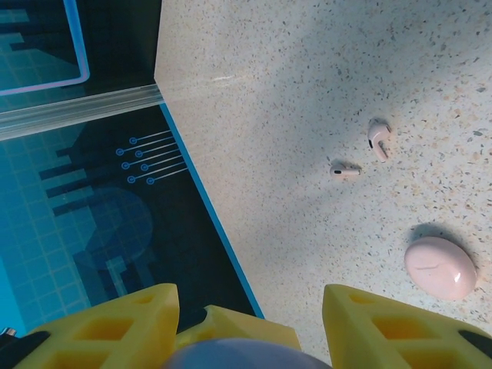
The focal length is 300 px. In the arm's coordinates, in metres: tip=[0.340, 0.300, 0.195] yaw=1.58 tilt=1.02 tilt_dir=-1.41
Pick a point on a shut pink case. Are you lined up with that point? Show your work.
Shut pink case: at (440, 267)
Where the gripper would land if it went straight down: right of the picture
Error right in the picture: about -0.004 m
Error up in the picture: about -0.090 m
Picture right, in the arm's axes = (cos(yaw), sin(yaw)) = (cos(1.58), sin(1.58)) = (-0.009, 1.000)
Picture up, in the arm's axes = (-sin(yaw), cos(yaw)) = (-1.000, -0.009)
Move = error right * picture right + error up * picture up = -0.004 * (-0.009, 1.000) + (-0.090) * (-1.000, -0.009) = (0.090, -0.003) m
Goal = tip + move = (0.340, 0.300) + (0.090, -0.003) = (0.430, 0.297) m
Length of the move = sqrt(0.090^2 + (-0.003)^2) = 0.090 m
Lined up (within 0.02 m)? 0.090 >= 0.02, so no
